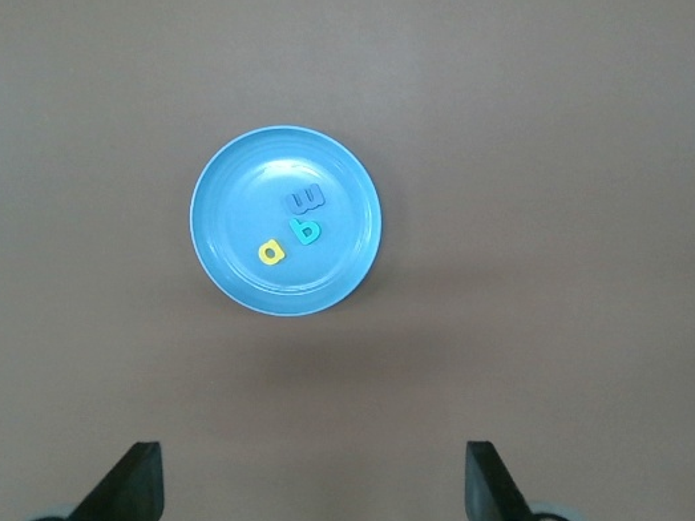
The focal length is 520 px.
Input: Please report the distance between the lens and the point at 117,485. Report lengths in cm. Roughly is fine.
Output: ~12 centimetres
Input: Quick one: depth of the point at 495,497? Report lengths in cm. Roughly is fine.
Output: ~12 centimetres
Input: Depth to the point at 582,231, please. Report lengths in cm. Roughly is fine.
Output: ~56 centimetres
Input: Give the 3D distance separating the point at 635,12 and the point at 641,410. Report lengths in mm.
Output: ~436 millimetres
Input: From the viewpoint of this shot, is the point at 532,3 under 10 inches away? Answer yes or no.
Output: no
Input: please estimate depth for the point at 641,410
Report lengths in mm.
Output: ~597 millimetres
